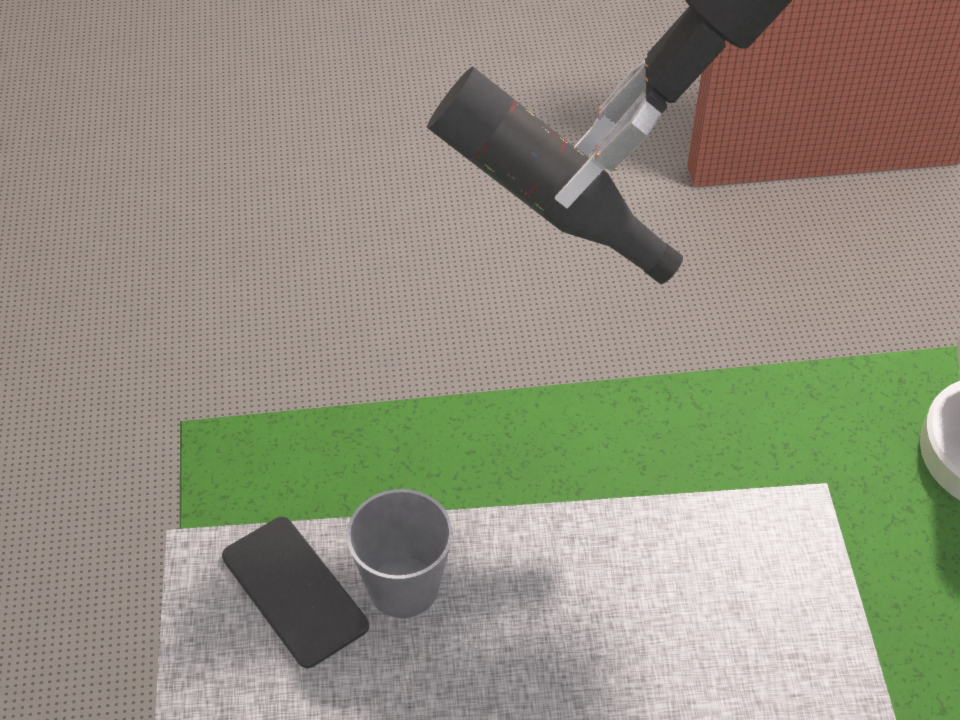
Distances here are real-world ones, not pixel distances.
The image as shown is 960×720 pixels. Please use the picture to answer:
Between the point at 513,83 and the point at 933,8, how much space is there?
2.631ft

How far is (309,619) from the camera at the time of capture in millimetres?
1219

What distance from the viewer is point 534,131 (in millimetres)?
1124

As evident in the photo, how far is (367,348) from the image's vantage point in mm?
2351

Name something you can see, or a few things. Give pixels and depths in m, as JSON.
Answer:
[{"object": "cup", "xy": [400, 548], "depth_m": 1.256}, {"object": "bottle", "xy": [544, 171], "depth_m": 1.126}]

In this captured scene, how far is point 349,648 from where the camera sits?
1.211 meters

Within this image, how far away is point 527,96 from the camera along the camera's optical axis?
9.044 ft

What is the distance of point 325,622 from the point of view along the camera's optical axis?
1.218 metres

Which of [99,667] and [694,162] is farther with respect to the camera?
[694,162]

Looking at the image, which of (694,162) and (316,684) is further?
(694,162)

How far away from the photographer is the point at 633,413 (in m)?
1.373

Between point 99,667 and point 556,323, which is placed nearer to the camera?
point 99,667

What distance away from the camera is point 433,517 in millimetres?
1214

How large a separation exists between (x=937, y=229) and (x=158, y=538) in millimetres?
1428

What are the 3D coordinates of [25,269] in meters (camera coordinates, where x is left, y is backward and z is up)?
(0.776, -2.461, 0.155)

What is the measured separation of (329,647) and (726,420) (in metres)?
0.436

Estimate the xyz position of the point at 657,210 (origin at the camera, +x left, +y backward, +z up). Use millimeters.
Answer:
(-315, -2559, 265)

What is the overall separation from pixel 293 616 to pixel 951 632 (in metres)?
0.559
